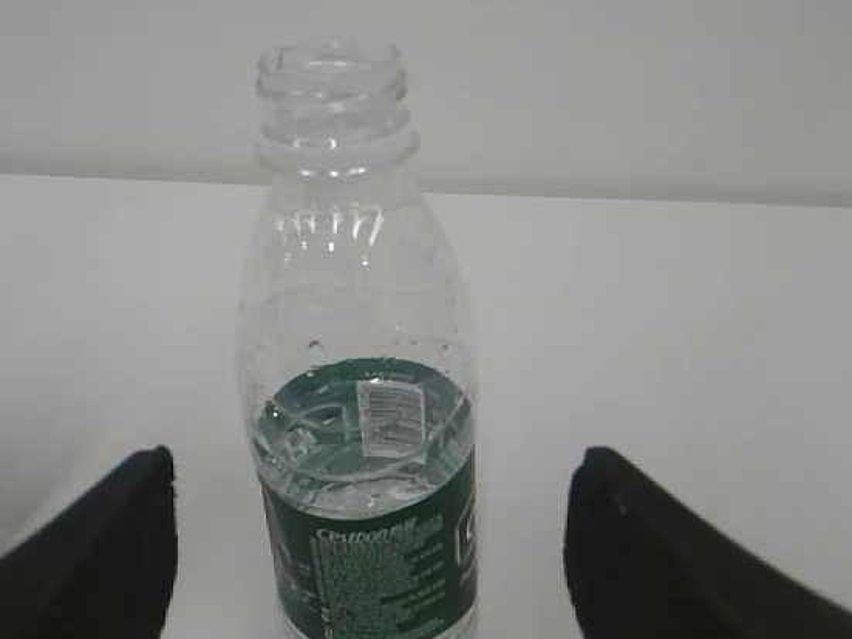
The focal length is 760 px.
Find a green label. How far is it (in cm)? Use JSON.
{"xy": [368, 585], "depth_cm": 18.9}
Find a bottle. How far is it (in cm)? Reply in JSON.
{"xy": [356, 367], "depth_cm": 18.1}
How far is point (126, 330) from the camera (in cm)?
38.2
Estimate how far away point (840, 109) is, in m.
0.424
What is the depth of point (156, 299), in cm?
40.4
